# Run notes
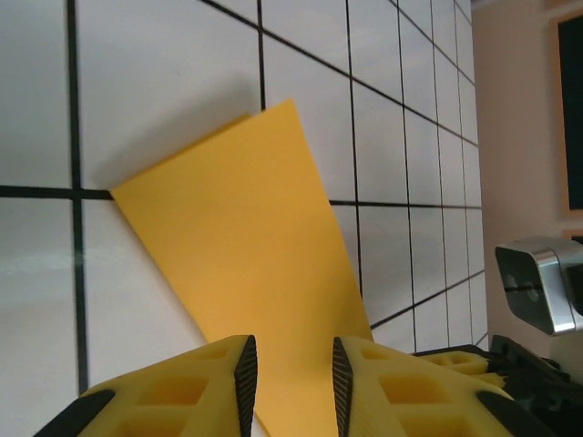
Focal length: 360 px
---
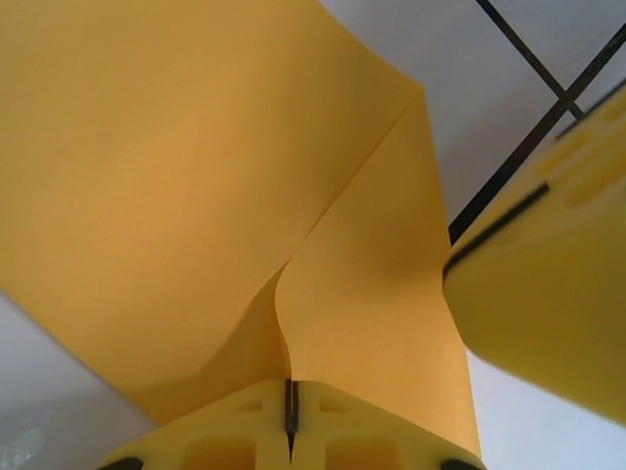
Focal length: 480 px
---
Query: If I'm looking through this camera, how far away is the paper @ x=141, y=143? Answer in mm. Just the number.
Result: 97
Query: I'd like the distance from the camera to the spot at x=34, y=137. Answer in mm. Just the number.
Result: 90
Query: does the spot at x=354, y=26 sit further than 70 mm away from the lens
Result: yes
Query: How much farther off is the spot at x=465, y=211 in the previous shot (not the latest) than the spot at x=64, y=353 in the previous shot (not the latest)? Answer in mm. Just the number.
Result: 380
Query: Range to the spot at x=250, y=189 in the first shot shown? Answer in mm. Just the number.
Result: 172
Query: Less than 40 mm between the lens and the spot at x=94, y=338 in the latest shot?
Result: no
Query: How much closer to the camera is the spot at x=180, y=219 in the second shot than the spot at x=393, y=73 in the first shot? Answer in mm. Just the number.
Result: 250
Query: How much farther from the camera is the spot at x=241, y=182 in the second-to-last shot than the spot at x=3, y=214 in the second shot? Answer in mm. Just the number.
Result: 83
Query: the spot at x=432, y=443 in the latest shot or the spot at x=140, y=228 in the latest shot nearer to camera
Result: spot at x=432, y=443 in the latest shot
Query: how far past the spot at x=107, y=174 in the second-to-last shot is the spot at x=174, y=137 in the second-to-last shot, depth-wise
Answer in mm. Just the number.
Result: 23
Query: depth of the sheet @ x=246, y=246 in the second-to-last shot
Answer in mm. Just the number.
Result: 178
